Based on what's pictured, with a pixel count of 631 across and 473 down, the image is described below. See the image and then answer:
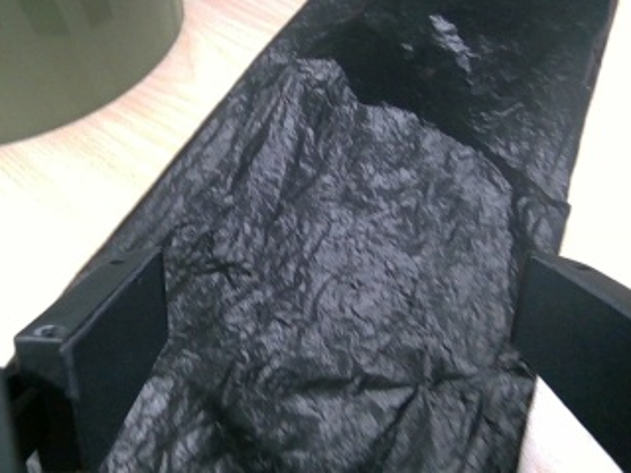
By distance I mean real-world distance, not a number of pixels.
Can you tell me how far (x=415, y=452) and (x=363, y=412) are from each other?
0.015m

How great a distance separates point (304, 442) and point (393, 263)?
59 mm

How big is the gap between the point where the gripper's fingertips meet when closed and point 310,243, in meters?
0.028

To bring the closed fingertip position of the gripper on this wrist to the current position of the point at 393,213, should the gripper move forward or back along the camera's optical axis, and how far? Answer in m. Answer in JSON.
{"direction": "forward", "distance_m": 0.033}

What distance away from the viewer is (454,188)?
152 millimetres

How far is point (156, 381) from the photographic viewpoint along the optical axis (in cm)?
11.4

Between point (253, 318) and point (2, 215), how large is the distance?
95 mm

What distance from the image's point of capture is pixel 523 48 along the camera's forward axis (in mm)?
195

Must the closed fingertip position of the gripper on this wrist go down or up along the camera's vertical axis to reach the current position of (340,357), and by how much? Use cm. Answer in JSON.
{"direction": "down", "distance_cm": 2.7}

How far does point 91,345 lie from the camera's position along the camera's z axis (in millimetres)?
62

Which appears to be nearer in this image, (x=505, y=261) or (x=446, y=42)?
(x=505, y=261)

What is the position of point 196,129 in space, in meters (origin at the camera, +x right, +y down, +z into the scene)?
(-0.047, -0.042, 0.165)

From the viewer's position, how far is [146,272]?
8.1 centimetres

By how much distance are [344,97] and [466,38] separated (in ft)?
0.233

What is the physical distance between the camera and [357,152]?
0.159 meters

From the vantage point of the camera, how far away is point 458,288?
0.433 feet

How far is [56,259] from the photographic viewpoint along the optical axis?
13.2 centimetres

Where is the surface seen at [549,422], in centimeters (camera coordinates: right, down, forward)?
(6.0, 4.8, 11.2)

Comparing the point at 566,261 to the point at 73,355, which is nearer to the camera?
the point at 73,355

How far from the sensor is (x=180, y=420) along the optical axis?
0.359ft

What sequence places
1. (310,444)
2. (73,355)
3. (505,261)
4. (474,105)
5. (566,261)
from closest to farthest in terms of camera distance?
(73,355), (566,261), (310,444), (505,261), (474,105)

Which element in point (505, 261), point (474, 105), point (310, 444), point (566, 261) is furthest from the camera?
point (474, 105)

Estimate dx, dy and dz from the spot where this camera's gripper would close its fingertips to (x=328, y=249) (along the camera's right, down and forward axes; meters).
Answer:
(0.000, -0.002, 0.025)

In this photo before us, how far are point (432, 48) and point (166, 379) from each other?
0.173 metres

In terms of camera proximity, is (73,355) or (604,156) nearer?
(73,355)

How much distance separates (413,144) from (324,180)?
38mm

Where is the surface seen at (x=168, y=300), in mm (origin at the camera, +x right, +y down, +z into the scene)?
(-44, 19, 127)
